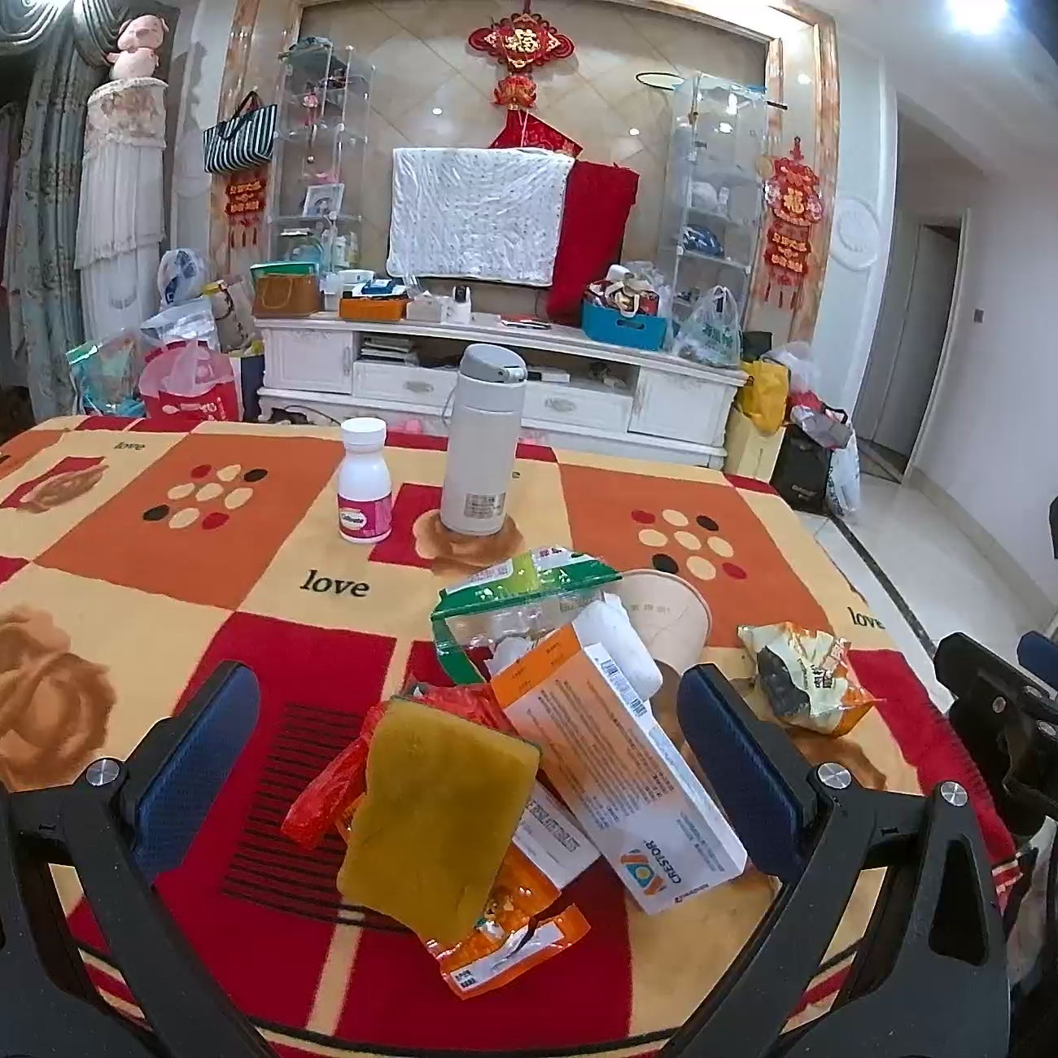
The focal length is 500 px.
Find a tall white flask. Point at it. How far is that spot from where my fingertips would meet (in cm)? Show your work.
Where the fingertips would meet: pixel (467, 662), depth ≈ 13.1 cm
Tall white flask: pixel (482, 431), depth ≈ 43.3 cm
Forward = object depth - fingertip depth = 43.3 - 13.1 = 30.2 cm
Right of the fingertips ≈ 1.2 cm
Down from the fingertips ≈ -12.2 cm
Distance = √(forward² + right² + down²) = √(30.2² + 1.2² + (-12.2)²) = 32.6 cm
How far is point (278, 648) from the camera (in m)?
0.330
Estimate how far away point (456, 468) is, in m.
0.457
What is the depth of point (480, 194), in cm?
175.9
